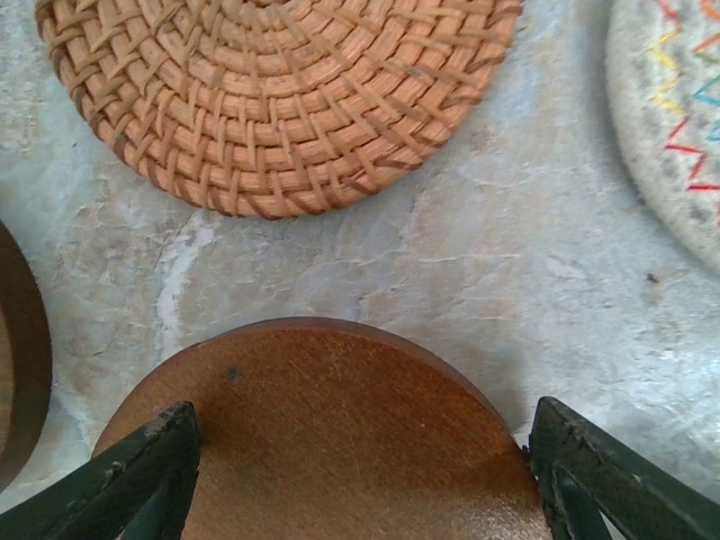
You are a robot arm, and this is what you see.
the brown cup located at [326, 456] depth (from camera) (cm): 9
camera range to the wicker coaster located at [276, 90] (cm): 9
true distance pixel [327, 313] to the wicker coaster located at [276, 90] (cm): 5
